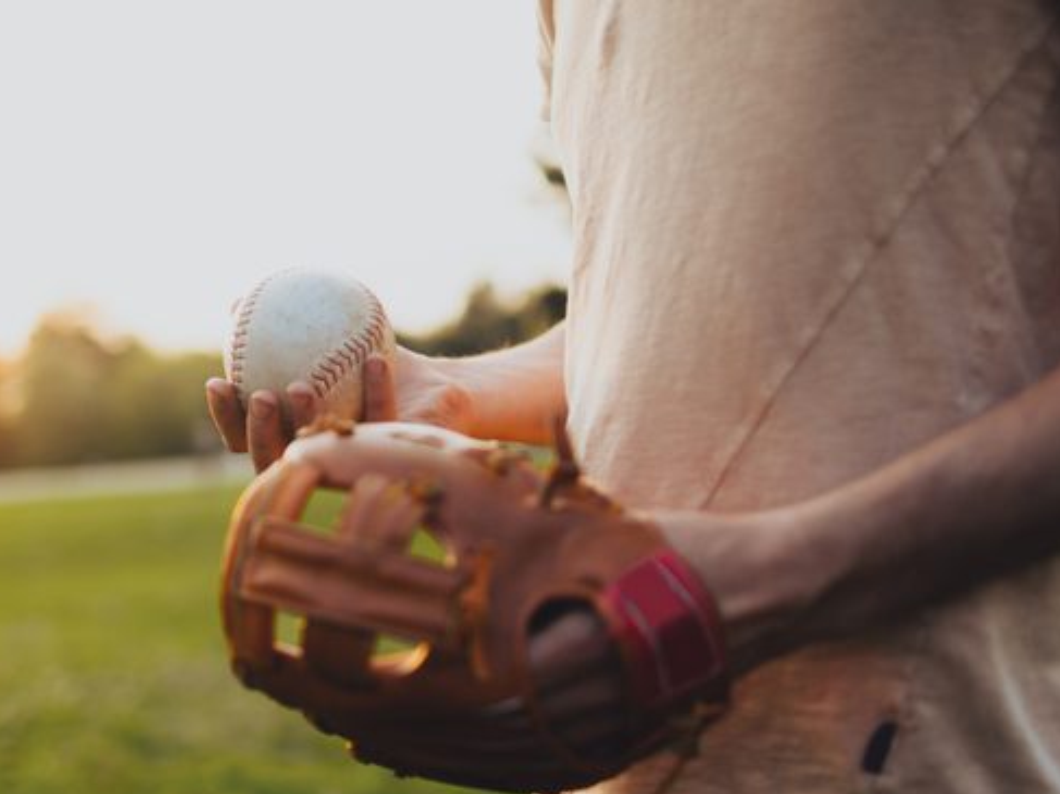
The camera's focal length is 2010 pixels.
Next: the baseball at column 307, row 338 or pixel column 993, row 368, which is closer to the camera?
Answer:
Pixel column 993, row 368.
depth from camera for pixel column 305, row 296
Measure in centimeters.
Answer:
Around 104.0 cm.
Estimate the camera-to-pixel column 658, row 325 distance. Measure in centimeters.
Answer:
79.8 cm from the camera.
